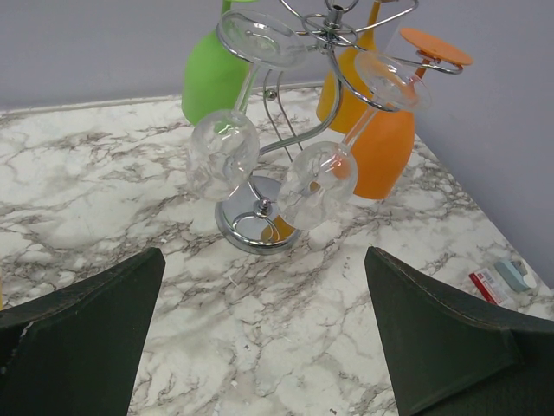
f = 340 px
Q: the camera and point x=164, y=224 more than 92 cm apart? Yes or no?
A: No
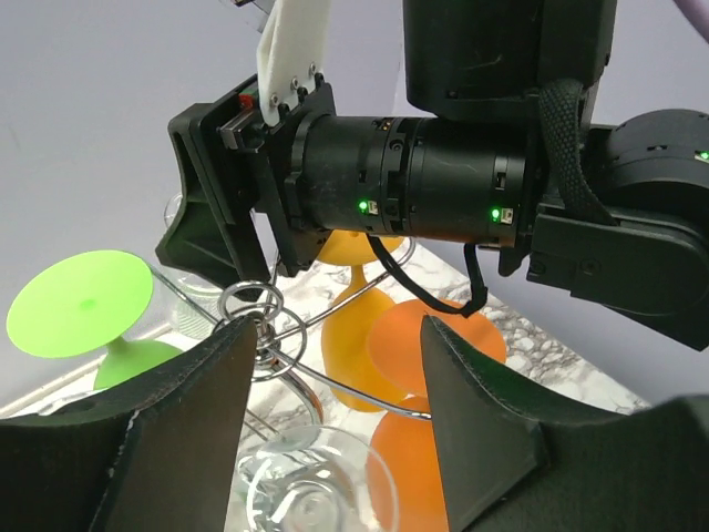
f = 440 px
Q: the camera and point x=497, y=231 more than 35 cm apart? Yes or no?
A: No
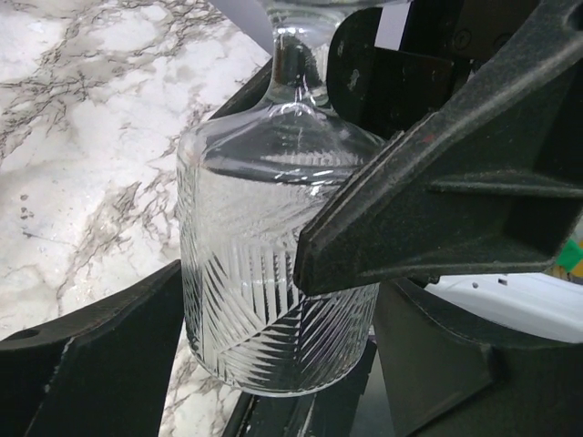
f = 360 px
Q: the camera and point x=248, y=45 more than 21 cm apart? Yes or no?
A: Yes
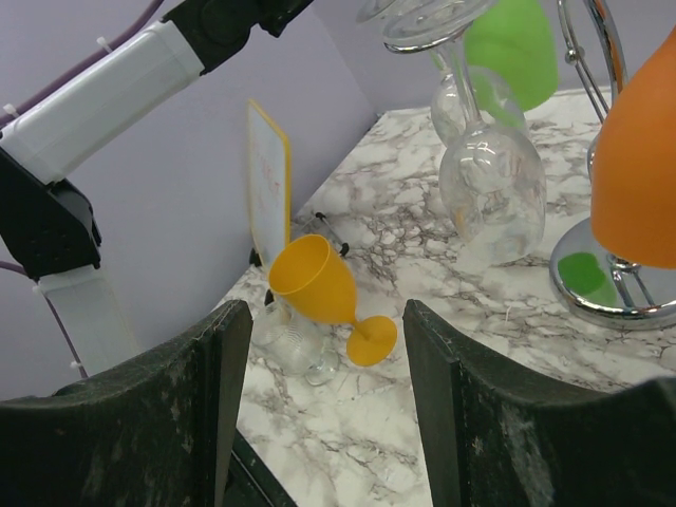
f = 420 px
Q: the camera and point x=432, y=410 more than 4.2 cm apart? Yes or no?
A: Yes
